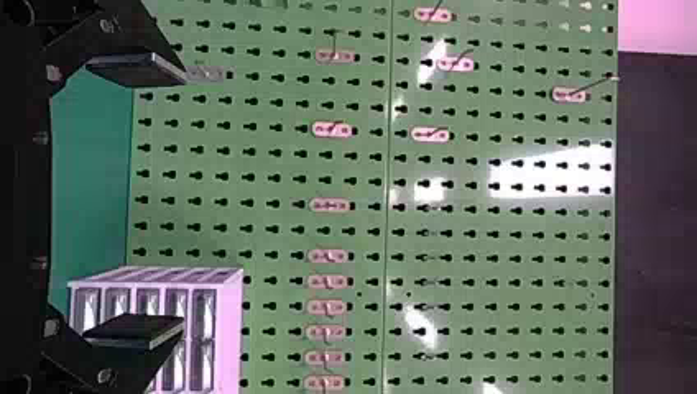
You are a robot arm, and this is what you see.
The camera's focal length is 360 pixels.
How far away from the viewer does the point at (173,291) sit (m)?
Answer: ~0.535 m
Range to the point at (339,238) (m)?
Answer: ~0.701 m
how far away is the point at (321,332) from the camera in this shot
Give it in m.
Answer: ~0.693 m
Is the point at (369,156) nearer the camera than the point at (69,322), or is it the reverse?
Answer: the point at (69,322)
